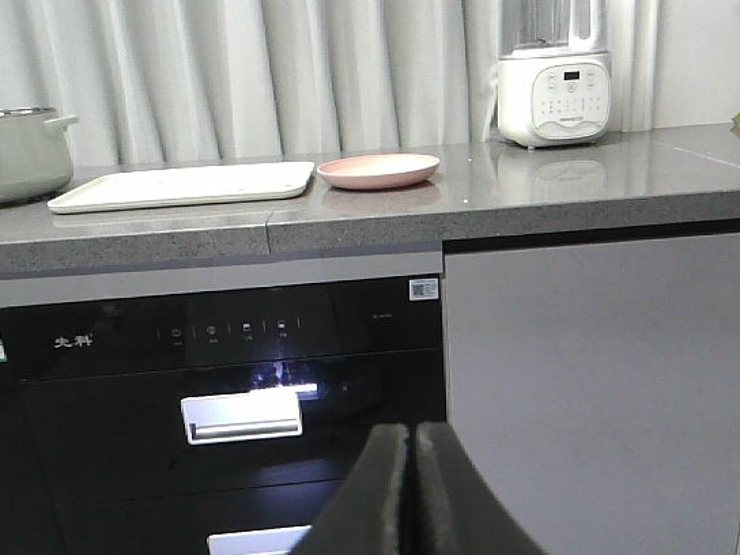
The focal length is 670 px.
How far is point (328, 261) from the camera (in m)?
0.905
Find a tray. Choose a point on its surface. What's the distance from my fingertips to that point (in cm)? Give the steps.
Where the fingertips would meet: at (414, 476), depth ≈ 12.0 cm
Tray: at (210, 184), depth ≈ 112.9 cm
Forward = object depth - fingertip depth = 112.9 - 12.0 = 100.9 cm
Right of the fingertips ≈ -34.0 cm
Down from the fingertips ≈ -23.6 cm
Total distance = √(forward² + right² + down²) = √(100.9² + (-34.0)² + (-23.6)²) = 109.1 cm
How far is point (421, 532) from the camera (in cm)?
9.9
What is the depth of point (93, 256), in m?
0.867
